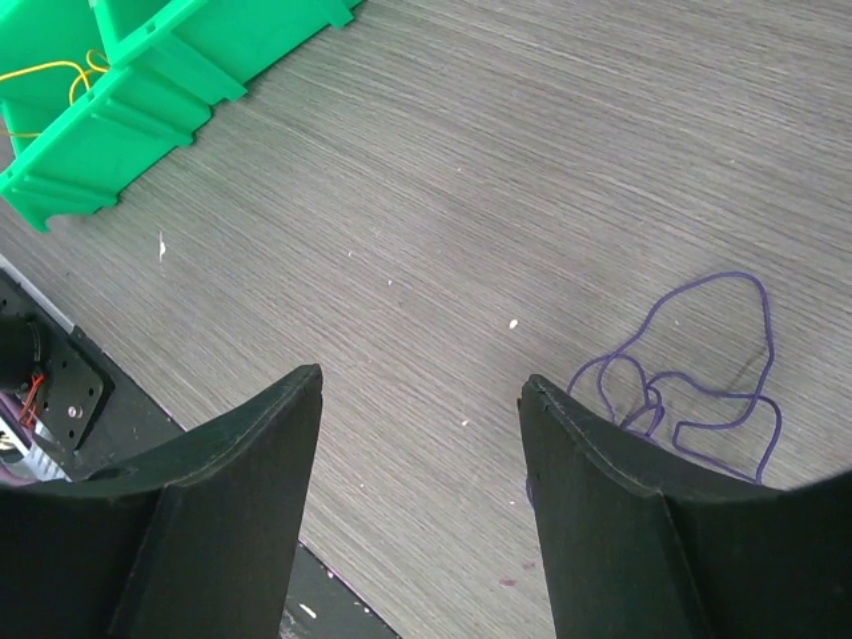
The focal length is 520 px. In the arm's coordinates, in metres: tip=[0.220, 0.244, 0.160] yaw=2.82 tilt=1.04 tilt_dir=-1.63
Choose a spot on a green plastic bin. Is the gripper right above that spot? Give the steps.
Green plastic bin: at (184, 56)
Spot straight below the gripper: (530, 379)
Offset right in the image ≈ -0.192 m
Offset up in the image ≈ 0.193 m
Image right, in the arm's axes = (cos(yaw), sin(yaw)) = (cos(2.82), sin(2.82)) = (-0.949, 0.316)
Image up, in the arm's axes = (-sin(yaw), cos(yaw)) = (-0.316, -0.949)
Move = offset right · image right + offset up · image up = -0.192 · (-0.949, 0.316) + 0.193 · (-0.316, -0.949) = (0.121, -0.244) m
Target = tip + move = (0.220, 0.244) + (0.121, -0.244) = (0.341, 0.000) m
Length of the move = √(0.121² + (-0.244)²) = 0.272 m
Lined up (within 0.02 m)? 0.272 ≥ 0.02, so no
